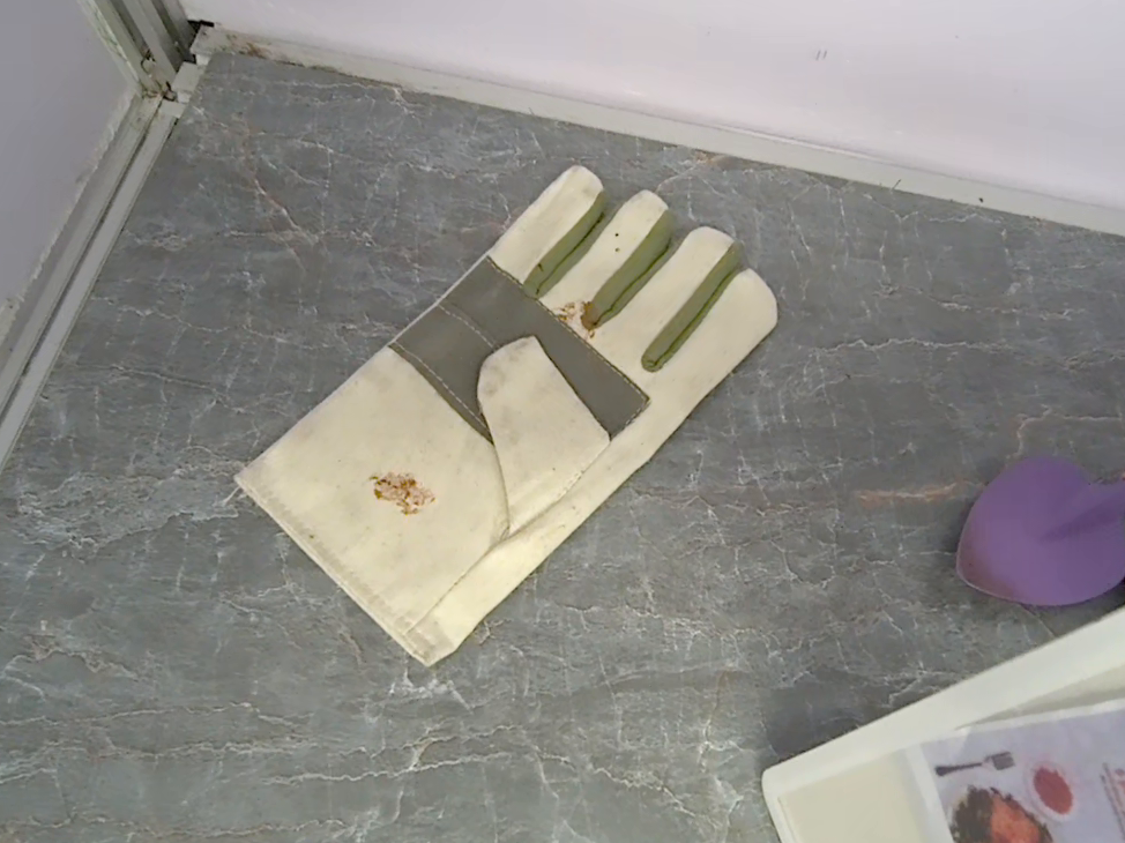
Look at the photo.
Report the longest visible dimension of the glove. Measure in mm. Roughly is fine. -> At its longest, the glove measures roughly 240 millimeters.
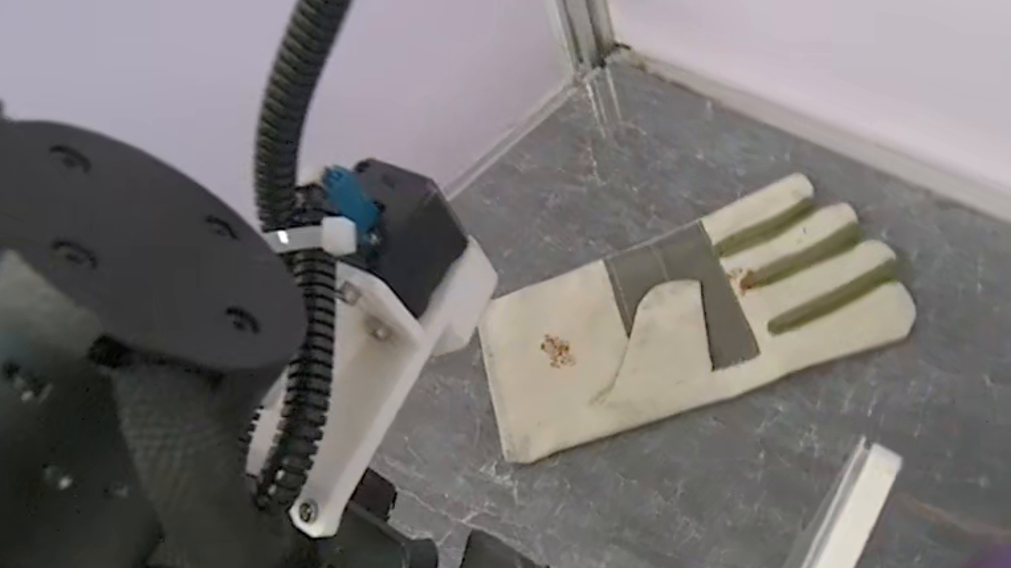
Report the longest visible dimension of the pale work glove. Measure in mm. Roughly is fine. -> At its longest, the pale work glove measures roughly 255 millimeters.
